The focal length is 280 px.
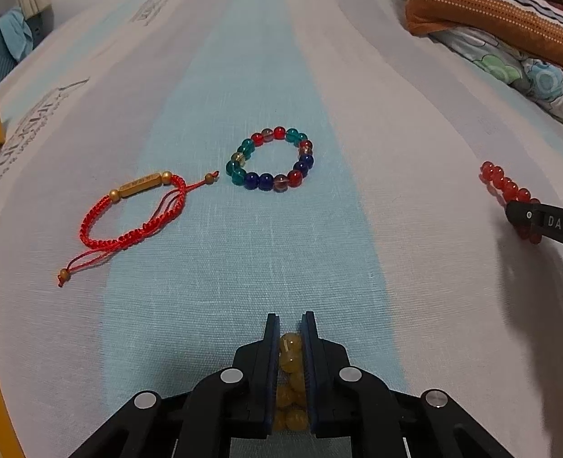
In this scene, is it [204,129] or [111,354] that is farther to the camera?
[204,129]

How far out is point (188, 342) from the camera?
11.8 centimetres

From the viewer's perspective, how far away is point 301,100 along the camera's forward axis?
250mm

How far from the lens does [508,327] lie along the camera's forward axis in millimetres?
129

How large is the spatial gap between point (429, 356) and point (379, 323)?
35 millimetres

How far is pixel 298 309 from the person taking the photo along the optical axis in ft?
0.433

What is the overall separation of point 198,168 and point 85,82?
1.107ft

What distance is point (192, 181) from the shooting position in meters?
0.176

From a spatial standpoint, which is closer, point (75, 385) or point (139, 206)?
point (75, 385)

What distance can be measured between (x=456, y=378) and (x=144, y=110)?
32.7 cm

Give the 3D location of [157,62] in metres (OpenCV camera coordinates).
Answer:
(-0.179, -0.246, 0.322)

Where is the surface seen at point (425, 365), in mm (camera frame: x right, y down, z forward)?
(75, 69, 117)

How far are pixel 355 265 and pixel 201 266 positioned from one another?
0.273 feet

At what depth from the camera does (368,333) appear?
0.126 meters

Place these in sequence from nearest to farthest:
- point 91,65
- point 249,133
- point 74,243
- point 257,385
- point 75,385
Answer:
1. point 257,385
2. point 75,385
3. point 74,243
4. point 249,133
5. point 91,65

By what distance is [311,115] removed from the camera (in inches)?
9.15

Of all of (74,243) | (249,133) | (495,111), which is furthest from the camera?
(495,111)

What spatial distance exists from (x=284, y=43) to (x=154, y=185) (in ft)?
1.122

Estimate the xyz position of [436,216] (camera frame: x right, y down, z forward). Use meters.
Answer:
(0.109, -0.011, 0.174)

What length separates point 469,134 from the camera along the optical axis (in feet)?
0.835

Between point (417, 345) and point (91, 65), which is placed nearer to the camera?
point (417, 345)

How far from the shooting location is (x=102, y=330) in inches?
4.51

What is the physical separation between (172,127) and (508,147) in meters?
0.384
